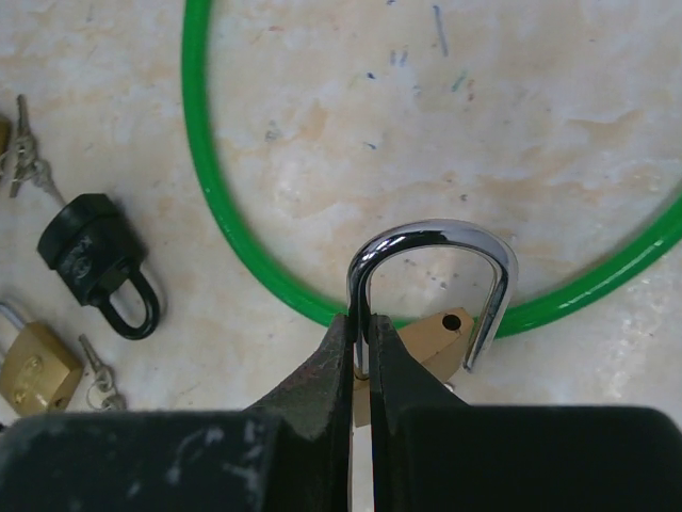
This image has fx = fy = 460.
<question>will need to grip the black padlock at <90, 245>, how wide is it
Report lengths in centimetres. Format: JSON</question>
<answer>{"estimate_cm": 5.3}</answer>
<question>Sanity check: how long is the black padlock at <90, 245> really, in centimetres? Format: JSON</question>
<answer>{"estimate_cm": 8.6}</answer>
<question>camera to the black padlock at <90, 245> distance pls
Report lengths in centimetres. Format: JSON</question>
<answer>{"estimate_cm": 26.9}</answer>
